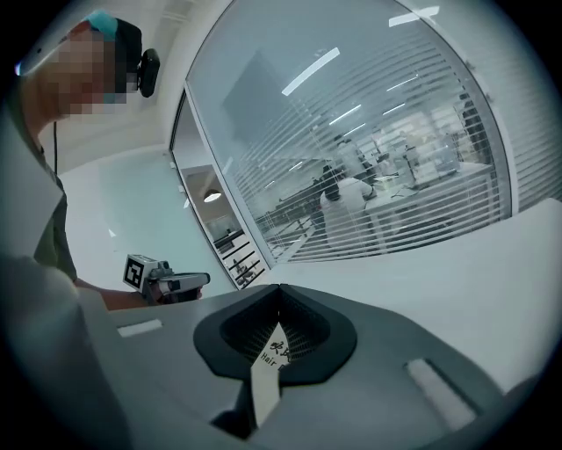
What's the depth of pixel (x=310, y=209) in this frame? 41.2 cm or so.
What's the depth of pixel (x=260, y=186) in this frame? 49.7 cm or so.
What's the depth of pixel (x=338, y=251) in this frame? 39.0 cm or so.
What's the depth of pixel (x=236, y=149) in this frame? 48.8 cm or so.
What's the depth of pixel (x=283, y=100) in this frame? 31.5 cm or so.
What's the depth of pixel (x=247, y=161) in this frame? 48.2 cm or so.
